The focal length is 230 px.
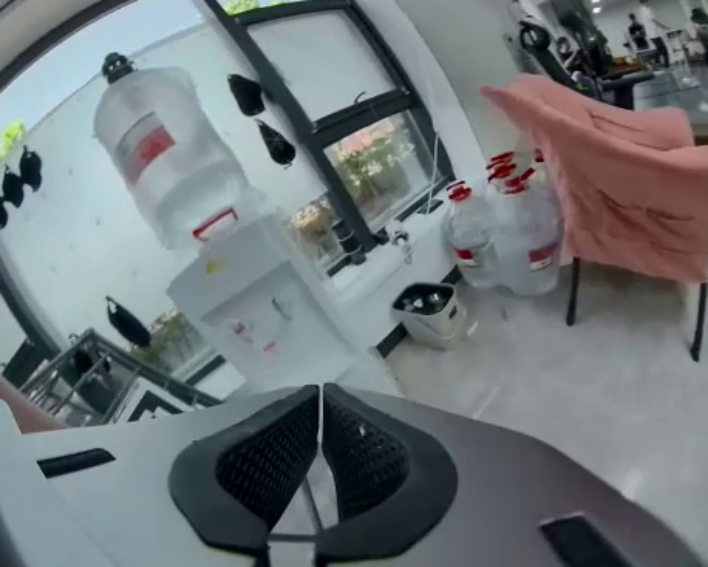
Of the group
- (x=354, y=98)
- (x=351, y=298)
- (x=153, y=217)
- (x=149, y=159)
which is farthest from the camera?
(x=354, y=98)

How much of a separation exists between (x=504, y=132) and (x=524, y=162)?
0.969 feet

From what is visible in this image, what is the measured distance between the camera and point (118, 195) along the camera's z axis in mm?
695

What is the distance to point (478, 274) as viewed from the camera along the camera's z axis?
110.0 cm

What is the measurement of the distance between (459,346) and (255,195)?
0.943 meters

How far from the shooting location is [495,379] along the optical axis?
760mm

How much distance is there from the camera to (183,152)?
358 mm

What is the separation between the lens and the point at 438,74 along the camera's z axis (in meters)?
1.089

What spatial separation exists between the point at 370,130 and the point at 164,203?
128.8cm

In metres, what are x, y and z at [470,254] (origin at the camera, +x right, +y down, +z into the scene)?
(0.549, -0.133, 1.055)

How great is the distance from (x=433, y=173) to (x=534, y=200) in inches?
38.34

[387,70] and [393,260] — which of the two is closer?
[393,260]

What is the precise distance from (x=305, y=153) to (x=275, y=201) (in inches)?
11.52

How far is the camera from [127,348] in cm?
82.3

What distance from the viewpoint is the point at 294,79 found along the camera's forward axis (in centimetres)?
95.8

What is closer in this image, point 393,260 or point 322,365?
point 322,365

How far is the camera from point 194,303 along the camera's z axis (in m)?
0.425

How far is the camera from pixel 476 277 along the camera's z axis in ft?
3.677

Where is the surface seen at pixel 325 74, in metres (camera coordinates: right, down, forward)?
(-0.127, -1.175, 1.035)

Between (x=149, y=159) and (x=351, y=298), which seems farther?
(x=351, y=298)

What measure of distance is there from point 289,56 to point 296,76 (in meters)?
0.140

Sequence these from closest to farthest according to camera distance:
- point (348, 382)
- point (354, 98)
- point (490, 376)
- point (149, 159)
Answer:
1. point (149, 159)
2. point (348, 382)
3. point (490, 376)
4. point (354, 98)

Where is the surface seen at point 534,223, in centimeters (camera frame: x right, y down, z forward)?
(68.3, -21.6, 76.8)
